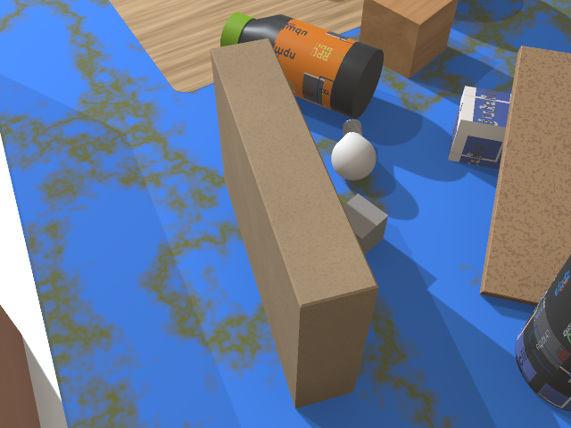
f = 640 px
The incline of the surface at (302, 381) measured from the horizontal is 90 deg.
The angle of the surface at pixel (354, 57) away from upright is 76 deg.
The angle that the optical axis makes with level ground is 53 deg.
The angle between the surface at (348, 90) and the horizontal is 66 deg.
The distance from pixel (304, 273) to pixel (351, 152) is 15 centimetres.
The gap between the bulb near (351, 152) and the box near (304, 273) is 3 centimetres.
